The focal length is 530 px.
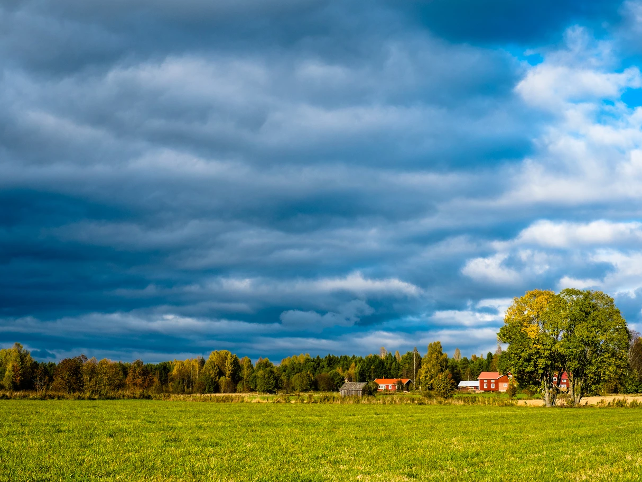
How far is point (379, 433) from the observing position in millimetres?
28676

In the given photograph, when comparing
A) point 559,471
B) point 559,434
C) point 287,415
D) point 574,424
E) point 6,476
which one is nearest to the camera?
point 6,476

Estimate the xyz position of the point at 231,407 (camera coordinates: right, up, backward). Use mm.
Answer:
(-10091, -18700, -59417)

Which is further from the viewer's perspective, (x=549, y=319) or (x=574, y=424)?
(x=549, y=319)

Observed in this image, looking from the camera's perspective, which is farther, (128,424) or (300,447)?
(128,424)

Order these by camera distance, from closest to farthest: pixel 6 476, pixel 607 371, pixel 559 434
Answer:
1. pixel 6 476
2. pixel 559 434
3. pixel 607 371

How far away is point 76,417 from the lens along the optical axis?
34423 millimetres

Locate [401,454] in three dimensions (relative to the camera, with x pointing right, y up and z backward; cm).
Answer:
(307, -817, -2030)

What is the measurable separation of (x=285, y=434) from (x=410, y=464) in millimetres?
10521

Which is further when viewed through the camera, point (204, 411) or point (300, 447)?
point (204, 411)

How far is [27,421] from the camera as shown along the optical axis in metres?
30.1

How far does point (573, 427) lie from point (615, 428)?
7.85 ft

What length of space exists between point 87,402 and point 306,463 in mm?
47267

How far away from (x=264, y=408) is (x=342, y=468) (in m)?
43.5

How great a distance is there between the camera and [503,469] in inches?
684

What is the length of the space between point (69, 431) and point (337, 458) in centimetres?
1440

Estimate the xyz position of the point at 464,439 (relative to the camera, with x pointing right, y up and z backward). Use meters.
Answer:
(7.03, -9.74, -26.14)

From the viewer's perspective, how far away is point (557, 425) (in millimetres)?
35934

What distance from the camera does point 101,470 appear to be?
15.2 metres

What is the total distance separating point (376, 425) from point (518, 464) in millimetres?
16607

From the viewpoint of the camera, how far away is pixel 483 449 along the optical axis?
869 inches

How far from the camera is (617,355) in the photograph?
2878 inches

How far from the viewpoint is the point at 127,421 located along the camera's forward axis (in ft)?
104
